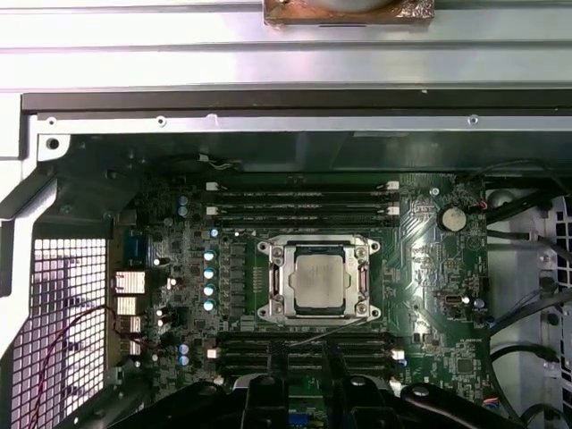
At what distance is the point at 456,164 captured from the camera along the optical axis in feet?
0.907

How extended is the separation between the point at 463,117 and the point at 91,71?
13.13 inches

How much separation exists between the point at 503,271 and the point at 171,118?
30.3 cm

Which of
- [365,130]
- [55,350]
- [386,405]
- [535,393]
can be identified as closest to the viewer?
[386,405]

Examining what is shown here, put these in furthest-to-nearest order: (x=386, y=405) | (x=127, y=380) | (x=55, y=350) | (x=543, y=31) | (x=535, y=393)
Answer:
1. (x=543, y=31)
2. (x=535, y=393)
3. (x=127, y=380)
4. (x=55, y=350)
5. (x=386, y=405)

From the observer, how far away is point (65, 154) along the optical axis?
160 mm

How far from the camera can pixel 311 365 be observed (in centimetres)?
29.3

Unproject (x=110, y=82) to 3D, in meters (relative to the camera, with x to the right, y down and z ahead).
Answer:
(-0.166, -0.130, 0.337)

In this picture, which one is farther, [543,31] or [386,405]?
[543,31]

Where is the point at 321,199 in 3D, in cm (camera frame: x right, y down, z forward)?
(3.1, -1.6, 30.1)

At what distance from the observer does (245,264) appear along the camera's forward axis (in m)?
0.301

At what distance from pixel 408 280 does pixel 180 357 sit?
20.0 centimetres

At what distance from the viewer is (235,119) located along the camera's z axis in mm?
156

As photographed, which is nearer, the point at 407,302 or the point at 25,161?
the point at 25,161

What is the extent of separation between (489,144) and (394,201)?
3.38 inches

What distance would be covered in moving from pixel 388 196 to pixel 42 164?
0.232 m

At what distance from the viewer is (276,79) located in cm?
33.5

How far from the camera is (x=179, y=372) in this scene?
0.297 metres

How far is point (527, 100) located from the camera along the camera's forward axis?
0.152 meters

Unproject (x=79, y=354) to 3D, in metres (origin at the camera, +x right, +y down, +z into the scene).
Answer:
(-0.136, 0.090, 0.232)

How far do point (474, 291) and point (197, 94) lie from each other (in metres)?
0.270

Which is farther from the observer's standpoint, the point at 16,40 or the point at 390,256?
the point at 16,40

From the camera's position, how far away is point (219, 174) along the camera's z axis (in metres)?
0.304
